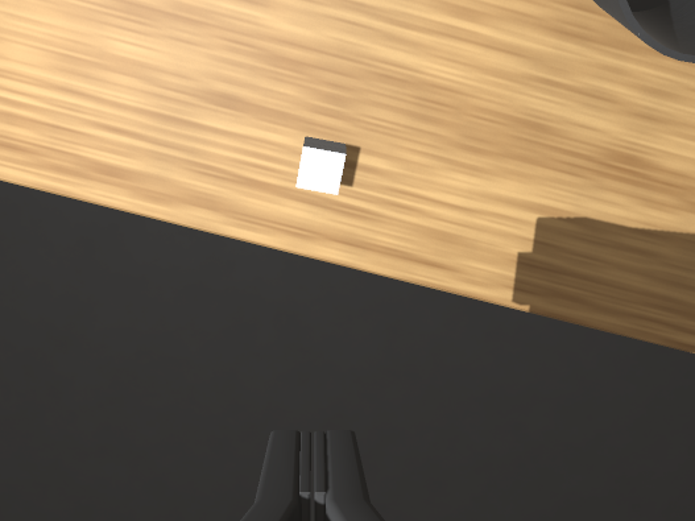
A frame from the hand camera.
Q1. If you stretched a string from the block at (321, 165) straight to the spot at (128, 66), how long would it be in millimeters? Reply in plain English.
A1. approx 116 mm

Q2. is the spot at (61, 503) further away than 1000 mm from cam
A2. Yes.

Q3. I'd like the distance from the camera to the block at (321, 165). Give it in millimeters. Reply in plain English.
A3. The camera is 368 mm from the block at (321, 165).

Q4. what is distance of the spot at (629, 87) to the camera
Give it in millimeters. Reply in plain English.
A4. Close to 377 mm.

Q5. Range to the spot at (222, 94) in millimeters? Reply in plain English.
A5. Roughly 375 mm from the viewpoint.

Q6. camera to the spot at (396, 302) distance pls
Give it in millimeters. Reply in plain English.
A6. Close to 1133 mm.

Q7. What distance is the spot at (71, 359) from the camera at in millimeters? Reply in plain English.
A7. It's about 1169 mm away.

Q8. Checking: how far is the spot at (363, 111) from my camera right now in millimeters? Reply in plain English.
A8. I'd estimate 380 mm.

